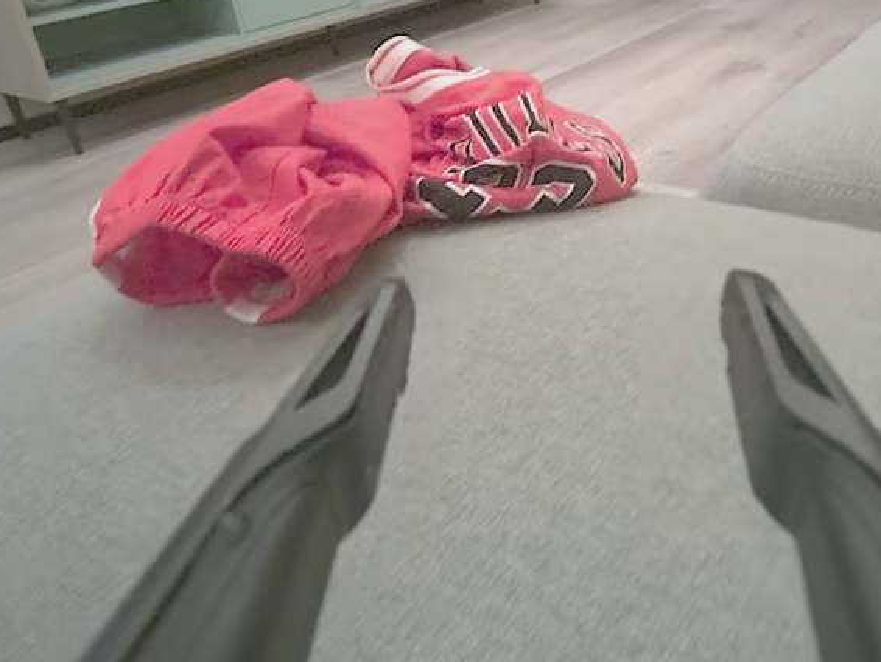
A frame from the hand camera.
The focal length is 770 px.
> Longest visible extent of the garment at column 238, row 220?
18.1 centimeters end to end.
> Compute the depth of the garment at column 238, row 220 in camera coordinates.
I'd say 34.6 centimeters.
